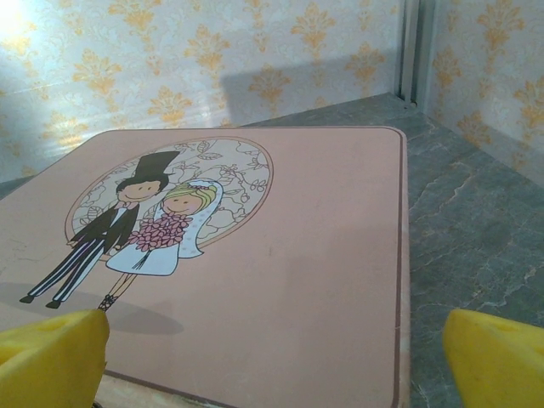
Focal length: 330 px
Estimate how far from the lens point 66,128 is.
44.1 centimetres

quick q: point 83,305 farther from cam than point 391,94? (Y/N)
N

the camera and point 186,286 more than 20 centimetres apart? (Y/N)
N

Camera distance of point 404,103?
43.8 centimetres

